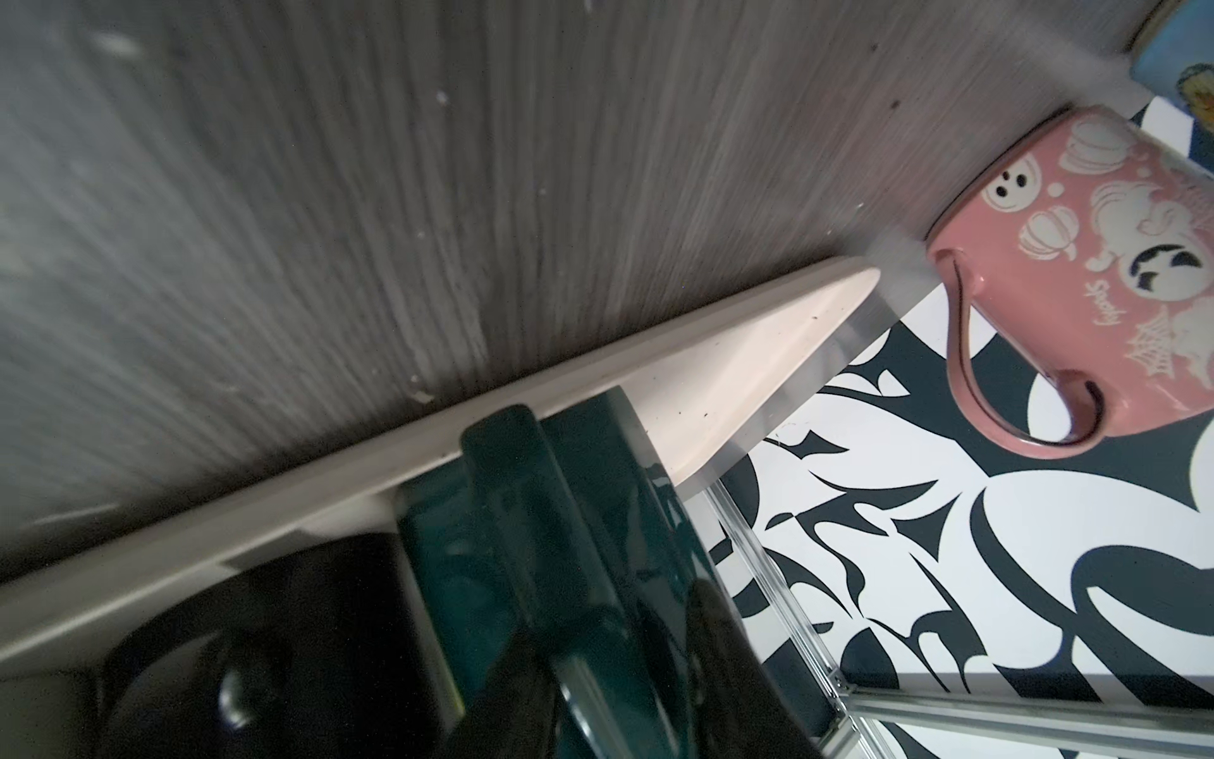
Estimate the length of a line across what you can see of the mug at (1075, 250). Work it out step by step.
Real span ≈ 12.8 cm
Edges: (1054, 118), (1106, 435)
Span in the image = √((1106 - 1054)² + (435 - 118)²) = 321 px
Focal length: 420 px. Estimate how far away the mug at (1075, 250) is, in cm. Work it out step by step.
Depth = focal length × real span / span in the image = 420 × 12.8 / 321 = 16.7 cm
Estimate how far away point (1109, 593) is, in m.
0.41
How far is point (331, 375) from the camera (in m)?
0.08
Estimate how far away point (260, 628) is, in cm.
10.8
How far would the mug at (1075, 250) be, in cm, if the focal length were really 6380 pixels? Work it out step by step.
Depth = focal length × real span / span in the image = 6380 × 12.8 / 321 = 254.4 cm
